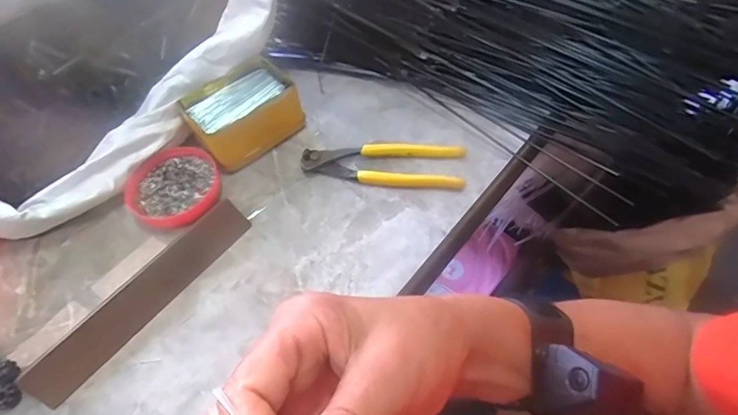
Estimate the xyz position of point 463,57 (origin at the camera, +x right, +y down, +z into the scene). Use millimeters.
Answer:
(109, -172, 547)

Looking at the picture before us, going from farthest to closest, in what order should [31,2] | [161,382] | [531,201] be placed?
1. [531,201]
2. [31,2]
3. [161,382]

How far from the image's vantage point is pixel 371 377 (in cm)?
19.0

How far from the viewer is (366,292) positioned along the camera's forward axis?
41.8 cm

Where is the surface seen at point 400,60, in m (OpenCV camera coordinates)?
(0.037, -0.170, 0.550)

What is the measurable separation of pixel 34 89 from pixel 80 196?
159 millimetres

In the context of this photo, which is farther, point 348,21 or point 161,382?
point 348,21

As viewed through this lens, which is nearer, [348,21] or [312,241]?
[312,241]

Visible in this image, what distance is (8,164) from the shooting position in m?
0.497

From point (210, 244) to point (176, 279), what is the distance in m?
0.043

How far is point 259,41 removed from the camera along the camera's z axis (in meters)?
0.515

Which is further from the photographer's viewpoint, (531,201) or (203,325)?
(531,201)

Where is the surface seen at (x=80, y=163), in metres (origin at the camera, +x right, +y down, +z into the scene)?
(-0.292, -0.045, 0.481)

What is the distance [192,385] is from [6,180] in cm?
30.3

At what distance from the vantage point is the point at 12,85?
52.0cm

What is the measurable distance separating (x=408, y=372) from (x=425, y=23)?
473 millimetres

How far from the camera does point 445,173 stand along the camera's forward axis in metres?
0.484

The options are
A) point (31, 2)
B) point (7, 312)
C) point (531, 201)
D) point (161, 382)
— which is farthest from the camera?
point (531, 201)

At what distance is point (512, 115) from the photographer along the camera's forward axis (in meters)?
0.517

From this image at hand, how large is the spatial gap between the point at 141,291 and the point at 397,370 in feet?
1.029

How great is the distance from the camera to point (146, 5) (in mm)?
512

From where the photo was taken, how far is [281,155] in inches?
20.41

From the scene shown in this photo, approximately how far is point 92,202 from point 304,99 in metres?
0.251
